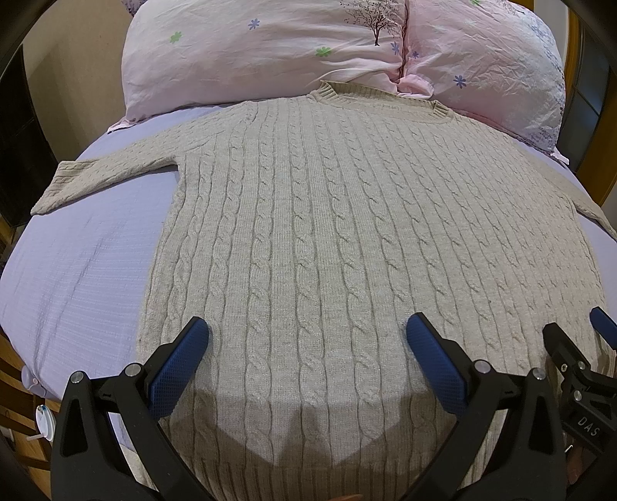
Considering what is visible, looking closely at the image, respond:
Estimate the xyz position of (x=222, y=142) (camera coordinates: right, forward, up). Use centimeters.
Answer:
(-8.2, 21.0, 11.2)

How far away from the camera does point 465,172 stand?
7.24 inches

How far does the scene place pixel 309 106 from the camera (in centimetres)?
26.0

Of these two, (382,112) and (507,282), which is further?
(382,112)

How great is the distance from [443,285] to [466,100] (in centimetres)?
38.1

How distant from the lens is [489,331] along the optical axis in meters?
0.100

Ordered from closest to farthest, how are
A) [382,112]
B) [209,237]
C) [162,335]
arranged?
[162,335]
[209,237]
[382,112]

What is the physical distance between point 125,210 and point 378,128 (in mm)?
272

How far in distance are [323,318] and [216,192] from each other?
0.399 feet

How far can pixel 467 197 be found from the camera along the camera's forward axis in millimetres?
162

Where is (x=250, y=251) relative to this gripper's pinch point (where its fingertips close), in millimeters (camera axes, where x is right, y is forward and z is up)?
(-32, 6, 36)

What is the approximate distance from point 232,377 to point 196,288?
54 mm

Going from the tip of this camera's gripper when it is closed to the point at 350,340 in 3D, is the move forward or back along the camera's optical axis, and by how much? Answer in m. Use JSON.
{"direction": "back", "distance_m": 0.024}

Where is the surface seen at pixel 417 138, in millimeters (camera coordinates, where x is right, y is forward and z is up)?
(122, 217, 126)

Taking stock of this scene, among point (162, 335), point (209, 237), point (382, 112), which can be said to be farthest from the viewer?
point (382, 112)

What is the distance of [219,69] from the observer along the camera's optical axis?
28.3 cm

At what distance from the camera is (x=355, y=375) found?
0.316 ft

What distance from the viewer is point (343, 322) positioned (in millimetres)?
111

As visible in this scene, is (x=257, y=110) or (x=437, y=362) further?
(x=257, y=110)

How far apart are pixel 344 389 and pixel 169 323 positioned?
0.095m

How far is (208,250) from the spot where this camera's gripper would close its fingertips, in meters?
0.070

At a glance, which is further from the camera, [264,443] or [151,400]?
[264,443]

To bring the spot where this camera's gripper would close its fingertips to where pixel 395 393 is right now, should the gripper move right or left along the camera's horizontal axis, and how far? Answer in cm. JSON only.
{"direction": "right", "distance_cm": 4.1}

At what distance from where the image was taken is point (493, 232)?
0.141 m

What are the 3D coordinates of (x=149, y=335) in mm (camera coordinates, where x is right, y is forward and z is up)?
(-84, 103, -44)

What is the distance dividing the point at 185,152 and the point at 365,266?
7.97 inches

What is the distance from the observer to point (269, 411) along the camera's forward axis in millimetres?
87
